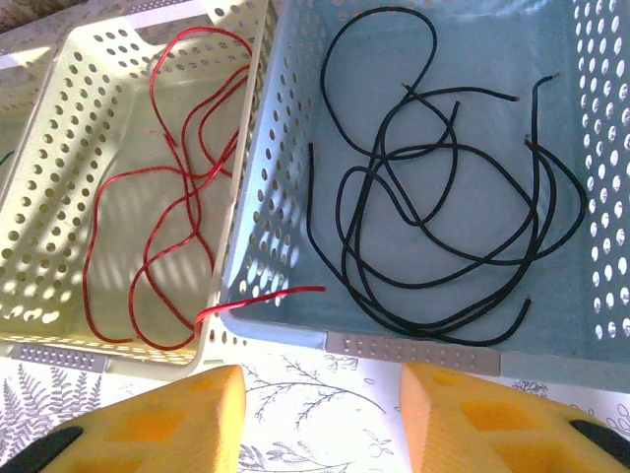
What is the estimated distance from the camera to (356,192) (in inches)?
11.79

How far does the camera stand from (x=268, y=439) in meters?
0.265

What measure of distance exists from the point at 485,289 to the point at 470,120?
128mm

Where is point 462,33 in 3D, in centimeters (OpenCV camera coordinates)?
(12.0, -16.8, 31.6)

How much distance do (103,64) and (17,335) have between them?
26.2 centimetres

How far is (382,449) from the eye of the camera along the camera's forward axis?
0.242 m

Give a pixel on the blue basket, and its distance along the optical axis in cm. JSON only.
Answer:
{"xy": [423, 351], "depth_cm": 17.5}

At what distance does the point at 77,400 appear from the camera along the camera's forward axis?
321 millimetres

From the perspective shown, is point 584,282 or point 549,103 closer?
point 584,282

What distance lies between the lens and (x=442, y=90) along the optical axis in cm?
30.2

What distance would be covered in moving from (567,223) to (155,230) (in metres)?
0.319

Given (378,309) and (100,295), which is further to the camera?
(100,295)

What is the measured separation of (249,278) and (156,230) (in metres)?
0.149

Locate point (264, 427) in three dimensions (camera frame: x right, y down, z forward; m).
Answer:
(-0.038, 0.134, 0.268)

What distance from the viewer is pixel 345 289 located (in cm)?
27.9

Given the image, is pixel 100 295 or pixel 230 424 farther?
pixel 100 295

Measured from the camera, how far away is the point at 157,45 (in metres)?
0.357

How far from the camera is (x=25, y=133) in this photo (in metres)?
0.320
